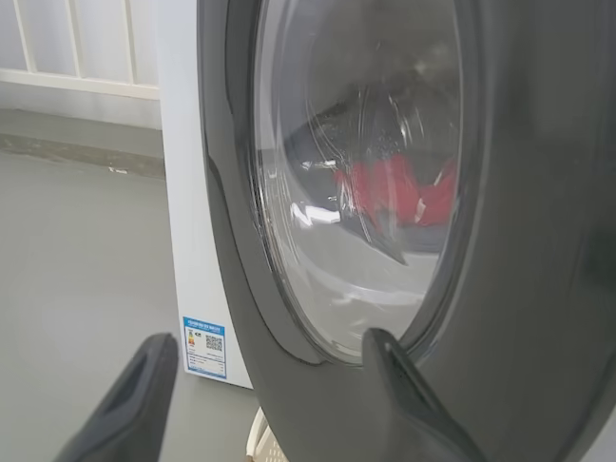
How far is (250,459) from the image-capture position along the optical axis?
1.494 feet

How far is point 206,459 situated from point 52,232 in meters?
0.806

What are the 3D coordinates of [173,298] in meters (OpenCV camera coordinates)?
(-0.280, 0.141, 0.944)

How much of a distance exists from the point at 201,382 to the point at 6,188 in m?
1.036

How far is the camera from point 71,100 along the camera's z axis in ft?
5.200

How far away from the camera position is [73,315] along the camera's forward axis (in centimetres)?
87.2

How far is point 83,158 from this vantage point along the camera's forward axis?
4.894ft

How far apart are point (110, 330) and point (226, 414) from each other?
307mm

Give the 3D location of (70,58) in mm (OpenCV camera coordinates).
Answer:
(-742, -537, 1483)

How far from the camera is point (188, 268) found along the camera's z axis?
2.082 feet

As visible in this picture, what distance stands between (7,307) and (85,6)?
96.1 centimetres

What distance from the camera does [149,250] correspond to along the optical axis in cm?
110.6

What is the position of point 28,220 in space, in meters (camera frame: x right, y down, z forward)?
(-0.743, -0.030, 1.202)

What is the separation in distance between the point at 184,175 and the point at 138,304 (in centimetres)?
45.4

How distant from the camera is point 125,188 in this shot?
141.4cm

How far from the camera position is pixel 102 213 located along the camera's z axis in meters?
1.262

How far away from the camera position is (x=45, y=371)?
2.430 feet
